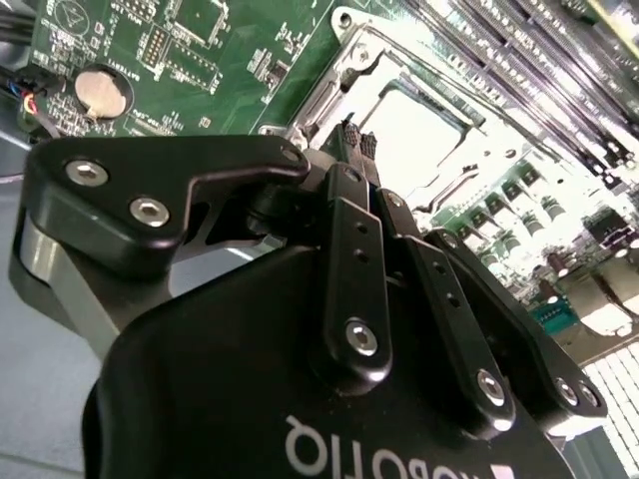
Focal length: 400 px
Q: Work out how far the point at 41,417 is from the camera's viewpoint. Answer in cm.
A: 11.5 cm
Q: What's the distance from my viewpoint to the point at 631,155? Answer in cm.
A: 16.4 cm
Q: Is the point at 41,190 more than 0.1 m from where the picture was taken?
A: No
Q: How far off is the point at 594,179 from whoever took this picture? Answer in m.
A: 0.184 m
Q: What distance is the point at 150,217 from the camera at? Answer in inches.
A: 2.9 in
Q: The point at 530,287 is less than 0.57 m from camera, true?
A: Yes
